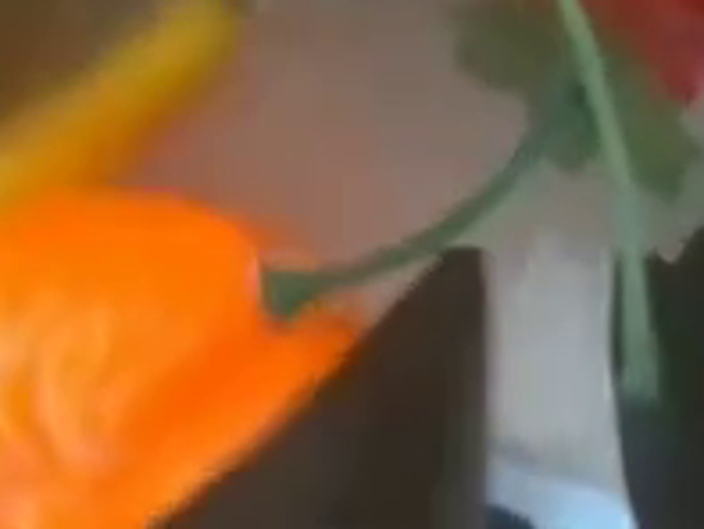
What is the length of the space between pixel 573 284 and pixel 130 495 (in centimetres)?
6.0

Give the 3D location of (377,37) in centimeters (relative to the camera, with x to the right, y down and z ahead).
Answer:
(0.3, -2.6, 12.9)

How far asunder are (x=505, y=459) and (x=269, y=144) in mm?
49

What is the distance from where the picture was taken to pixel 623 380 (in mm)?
99

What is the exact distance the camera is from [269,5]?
128 millimetres

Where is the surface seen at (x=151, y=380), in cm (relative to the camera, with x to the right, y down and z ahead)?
(-1.7, 1.0, 10.5)

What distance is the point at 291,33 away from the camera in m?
0.129

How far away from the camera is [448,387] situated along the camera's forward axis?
77 millimetres

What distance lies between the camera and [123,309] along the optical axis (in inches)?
4.16

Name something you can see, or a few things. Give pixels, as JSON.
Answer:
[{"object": "green stem", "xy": [616, 162]}]

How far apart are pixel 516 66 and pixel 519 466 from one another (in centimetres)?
5.1

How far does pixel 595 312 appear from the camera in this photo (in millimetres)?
141

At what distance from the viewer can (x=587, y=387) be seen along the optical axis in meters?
0.144

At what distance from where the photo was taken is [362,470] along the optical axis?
0.220 ft
